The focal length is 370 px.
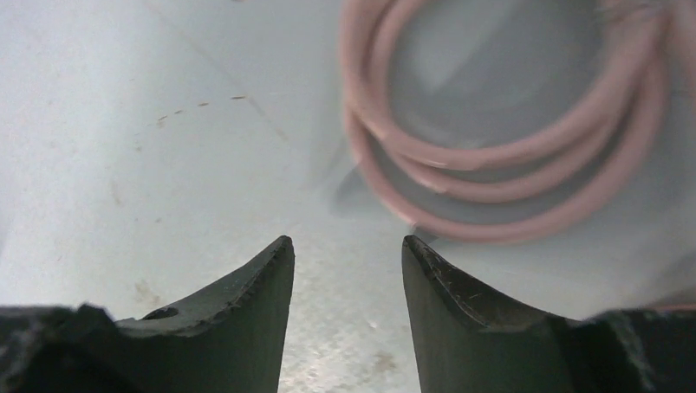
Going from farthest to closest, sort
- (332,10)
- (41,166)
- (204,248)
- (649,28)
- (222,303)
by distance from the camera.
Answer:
(41,166) > (204,248) > (332,10) > (649,28) > (222,303)

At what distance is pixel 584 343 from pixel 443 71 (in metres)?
0.107

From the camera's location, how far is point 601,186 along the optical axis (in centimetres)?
12.0

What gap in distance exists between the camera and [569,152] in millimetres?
120

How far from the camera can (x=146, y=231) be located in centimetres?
20.7

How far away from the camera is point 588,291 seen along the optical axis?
0.132 m

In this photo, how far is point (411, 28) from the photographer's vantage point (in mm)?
126

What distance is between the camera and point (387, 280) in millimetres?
161

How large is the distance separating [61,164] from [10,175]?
55mm

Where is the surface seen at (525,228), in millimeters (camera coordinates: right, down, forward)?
(63, 11, 133)

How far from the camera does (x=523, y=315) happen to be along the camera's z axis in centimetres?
6.9

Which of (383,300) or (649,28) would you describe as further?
(383,300)

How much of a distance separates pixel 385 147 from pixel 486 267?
6.1 cm

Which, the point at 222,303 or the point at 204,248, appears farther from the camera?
the point at 204,248

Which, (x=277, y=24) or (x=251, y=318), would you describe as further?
(x=277, y=24)

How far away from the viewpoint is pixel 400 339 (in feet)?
0.552

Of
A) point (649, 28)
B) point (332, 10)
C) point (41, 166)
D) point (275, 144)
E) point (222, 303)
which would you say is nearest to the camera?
point (222, 303)

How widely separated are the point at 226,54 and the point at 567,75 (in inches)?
4.99

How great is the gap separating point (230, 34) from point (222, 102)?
28mm

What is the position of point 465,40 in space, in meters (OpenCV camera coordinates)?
(0.038, -0.051, 0.122)

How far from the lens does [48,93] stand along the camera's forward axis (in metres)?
0.201

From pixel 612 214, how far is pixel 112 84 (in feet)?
0.725

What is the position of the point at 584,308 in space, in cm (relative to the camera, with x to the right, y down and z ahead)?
(8.6, 4.1, 13.5)
